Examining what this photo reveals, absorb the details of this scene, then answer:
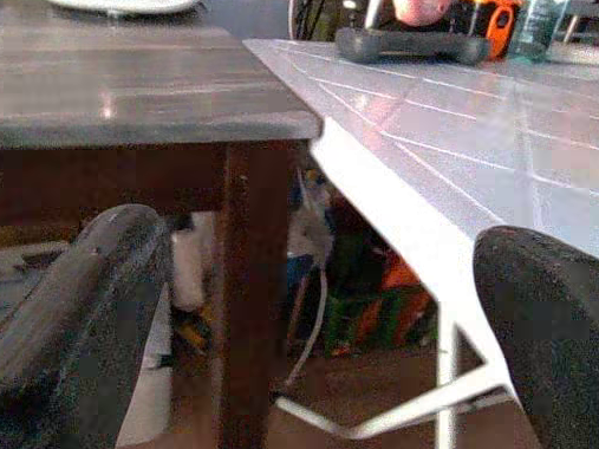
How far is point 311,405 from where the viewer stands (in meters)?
0.988

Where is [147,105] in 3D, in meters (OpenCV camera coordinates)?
(-0.114, -0.089, 0.350)

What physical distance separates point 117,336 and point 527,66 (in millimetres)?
734

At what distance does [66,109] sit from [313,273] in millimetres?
612

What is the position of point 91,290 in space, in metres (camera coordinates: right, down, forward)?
(-0.030, 0.009, 0.068)

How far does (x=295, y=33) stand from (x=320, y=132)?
651 millimetres

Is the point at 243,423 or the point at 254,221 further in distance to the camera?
the point at 243,423

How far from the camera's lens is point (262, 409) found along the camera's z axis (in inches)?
22.97

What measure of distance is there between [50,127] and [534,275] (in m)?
0.309

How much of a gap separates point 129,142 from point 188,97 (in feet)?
0.238

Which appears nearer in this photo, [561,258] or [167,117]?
[561,258]

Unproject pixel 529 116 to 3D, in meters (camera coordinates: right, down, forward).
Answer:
(0.210, -0.099, 0.435)

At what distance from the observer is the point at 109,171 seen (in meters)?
0.358

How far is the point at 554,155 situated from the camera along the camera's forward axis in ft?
1.136

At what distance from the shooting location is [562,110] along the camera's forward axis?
46.4cm

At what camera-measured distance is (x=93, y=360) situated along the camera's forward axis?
0.066 meters

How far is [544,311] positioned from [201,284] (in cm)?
88.4

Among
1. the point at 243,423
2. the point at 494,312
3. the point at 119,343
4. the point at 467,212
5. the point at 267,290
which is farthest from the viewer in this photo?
the point at 243,423

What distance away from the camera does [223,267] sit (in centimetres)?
45.5

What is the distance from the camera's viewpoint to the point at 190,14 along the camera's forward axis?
71.8 cm

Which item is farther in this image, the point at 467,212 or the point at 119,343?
the point at 467,212

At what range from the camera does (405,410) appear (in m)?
0.648

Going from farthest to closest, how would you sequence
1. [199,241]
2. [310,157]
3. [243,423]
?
[199,241] → [243,423] → [310,157]
